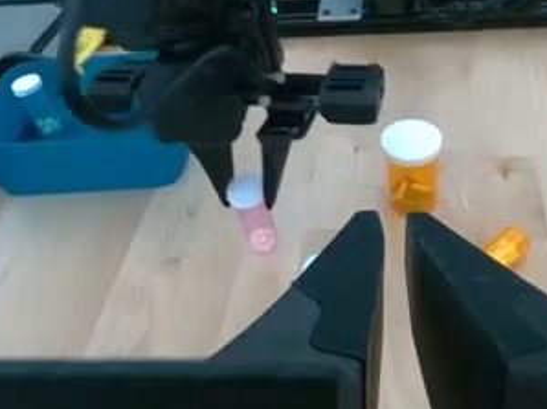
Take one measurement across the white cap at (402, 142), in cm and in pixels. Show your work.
Actual size ≈ 4.4 cm
Endpoints: (380, 142), (441, 142)
Size in pixels = 441 - 380 = 61 px
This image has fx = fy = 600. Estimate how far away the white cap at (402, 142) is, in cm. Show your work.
Depth = focal length · actual size / size in pixels = 600 · 4.4 / 61 = 43.3 cm
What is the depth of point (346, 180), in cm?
50.6
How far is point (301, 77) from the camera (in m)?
0.364
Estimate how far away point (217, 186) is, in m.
0.399
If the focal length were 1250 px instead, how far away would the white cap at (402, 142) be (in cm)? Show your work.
Depth = focal length · actual size / size in pixels = 1250 · 4.4 / 61 = 90.2 cm
